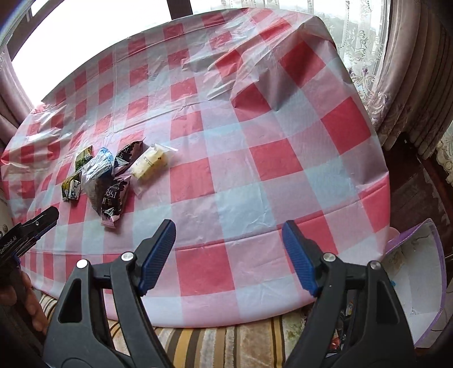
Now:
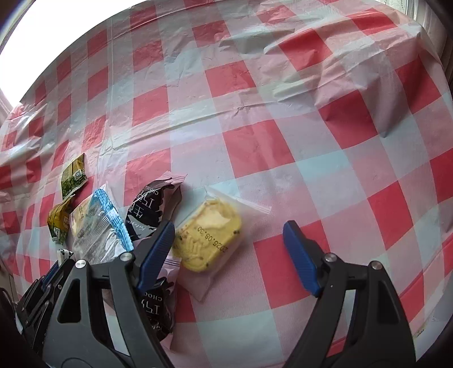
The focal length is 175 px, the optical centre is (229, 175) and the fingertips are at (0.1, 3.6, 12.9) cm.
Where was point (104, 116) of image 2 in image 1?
[109, 115]
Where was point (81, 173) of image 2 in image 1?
[90, 155]
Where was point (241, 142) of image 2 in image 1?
[179, 123]
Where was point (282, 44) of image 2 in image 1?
[218, 62]
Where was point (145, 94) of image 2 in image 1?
[135, 101]
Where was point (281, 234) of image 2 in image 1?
[184, 163]
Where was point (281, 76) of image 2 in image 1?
[213, 84]
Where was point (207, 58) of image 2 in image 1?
[174, 77]
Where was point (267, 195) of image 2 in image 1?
[182, 146]
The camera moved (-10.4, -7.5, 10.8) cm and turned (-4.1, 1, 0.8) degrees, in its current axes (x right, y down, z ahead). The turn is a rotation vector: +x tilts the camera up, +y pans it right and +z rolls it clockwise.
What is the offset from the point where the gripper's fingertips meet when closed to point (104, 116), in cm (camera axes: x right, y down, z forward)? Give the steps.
In image 1: (109, 115)
Lens distortion: too large to triangulate
Depth by eye ≈ 21.3 cm
Right of the camera ≈ -20.0 cm
Down from the camera ≈ -9.5 cm
From the fingertips = (right, down, depth) - fingertips = (-20.0, -9.5, 21.3) - (0.1, 3.6, 12.9) = (-20.1, -13.1, 8.4) cm
Between the fingers? no
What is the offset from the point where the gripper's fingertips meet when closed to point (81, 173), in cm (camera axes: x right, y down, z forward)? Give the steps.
In image 1: (90, 155)
Lens distortion: too large to triangulate
Depth by eye ≈ 16.6 cm
Right of the camera ≈ -19.3 cm
Down from the camera ≈ -0.3 cm
From the fingertips = (right, down, depth) - fingertips = (-19.3, -0.3, 16.6) - (0.1, 3.6, 12.9) = (-19.4, -3.9, 3.7) cm
Between the fingers? no
